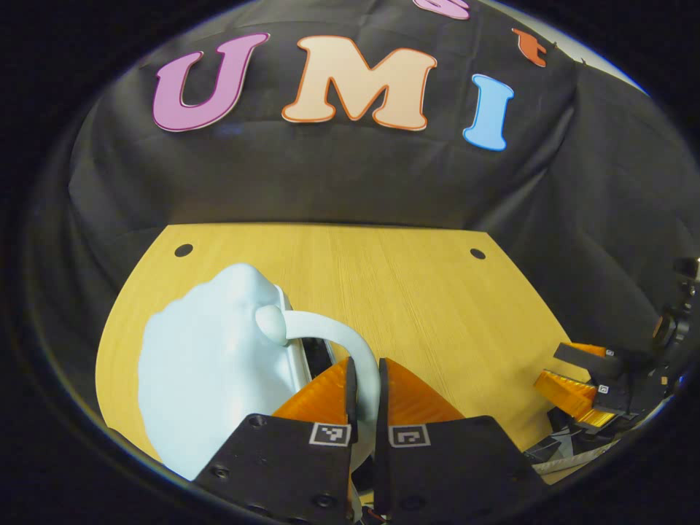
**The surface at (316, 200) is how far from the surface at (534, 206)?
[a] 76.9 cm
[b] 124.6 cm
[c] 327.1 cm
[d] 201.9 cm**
[a] 76.9 cm

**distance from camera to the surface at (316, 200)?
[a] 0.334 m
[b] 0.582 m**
[b] 0.582 m

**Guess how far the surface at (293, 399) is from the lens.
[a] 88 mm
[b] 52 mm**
[a] 88 mm

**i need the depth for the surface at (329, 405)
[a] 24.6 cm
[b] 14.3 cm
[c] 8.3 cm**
[c] 8.3 cm

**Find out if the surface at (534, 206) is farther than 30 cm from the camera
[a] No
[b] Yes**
[b] Yes

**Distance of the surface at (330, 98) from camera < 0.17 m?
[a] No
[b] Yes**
[a] No

